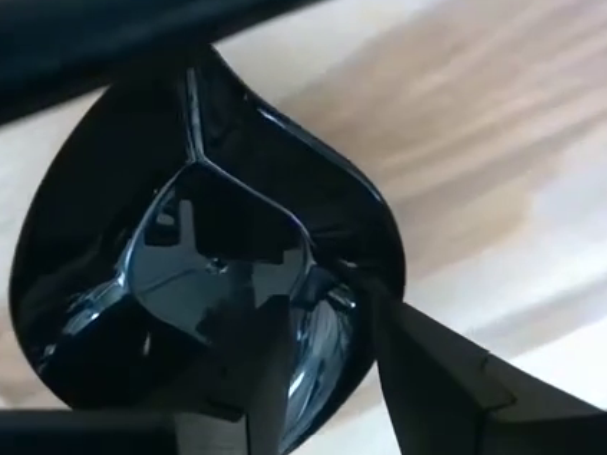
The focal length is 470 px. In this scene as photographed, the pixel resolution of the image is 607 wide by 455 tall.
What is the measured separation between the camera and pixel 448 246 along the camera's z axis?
5.22 inches

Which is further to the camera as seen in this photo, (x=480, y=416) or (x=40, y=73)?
(x=40, y=73)

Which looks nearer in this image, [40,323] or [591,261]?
[40,323]

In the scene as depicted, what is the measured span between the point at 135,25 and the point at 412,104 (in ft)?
0.226

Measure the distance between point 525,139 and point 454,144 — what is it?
0.75 inches

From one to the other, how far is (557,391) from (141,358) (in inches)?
3.49

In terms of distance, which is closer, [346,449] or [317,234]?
[317,234]

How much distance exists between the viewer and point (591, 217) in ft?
0.432

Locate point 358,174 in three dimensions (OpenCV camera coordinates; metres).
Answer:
(0.013, -0.012, 0.109)

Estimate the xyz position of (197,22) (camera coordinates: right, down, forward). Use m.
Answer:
(-0.025, -0.048, 0.108)

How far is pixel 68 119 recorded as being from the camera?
11.6 cm

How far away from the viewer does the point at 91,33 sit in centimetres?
10.6

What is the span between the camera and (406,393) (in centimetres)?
8.5

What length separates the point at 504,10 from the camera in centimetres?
11.2

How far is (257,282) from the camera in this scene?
109 millimetres

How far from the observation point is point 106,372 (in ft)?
0.365

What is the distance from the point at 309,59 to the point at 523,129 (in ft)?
0.191
